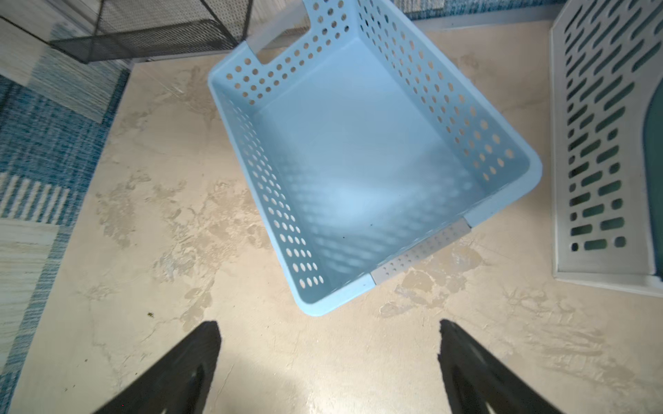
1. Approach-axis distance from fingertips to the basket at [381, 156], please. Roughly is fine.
23 centimetres
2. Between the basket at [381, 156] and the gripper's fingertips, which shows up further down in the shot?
the gripper's fingertips
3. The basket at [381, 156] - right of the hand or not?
yes
